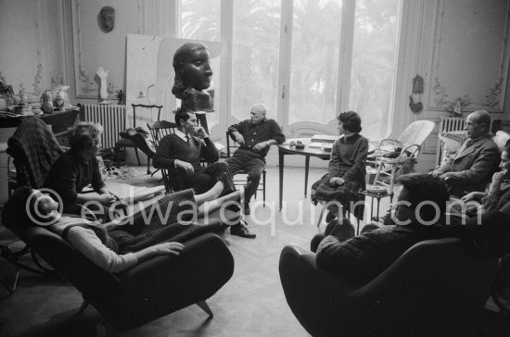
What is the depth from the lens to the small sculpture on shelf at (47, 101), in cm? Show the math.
Opposite edges: (45, 90), (47, 113)
Real span across the line of sight ≈ 26.9 cm
Span in the image = √((47 − 45)² + (113 − 90)²) = 23 px
Focal length ≈ 440 px
Distance = focal length × real span ÷ span in the image = 440 × 26.9 ÷ 23 = 514.6 cm
